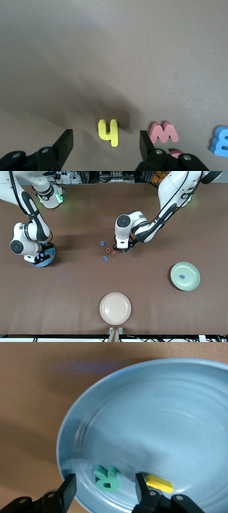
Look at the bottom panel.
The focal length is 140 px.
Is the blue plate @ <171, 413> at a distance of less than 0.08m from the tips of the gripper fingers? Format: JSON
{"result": false}

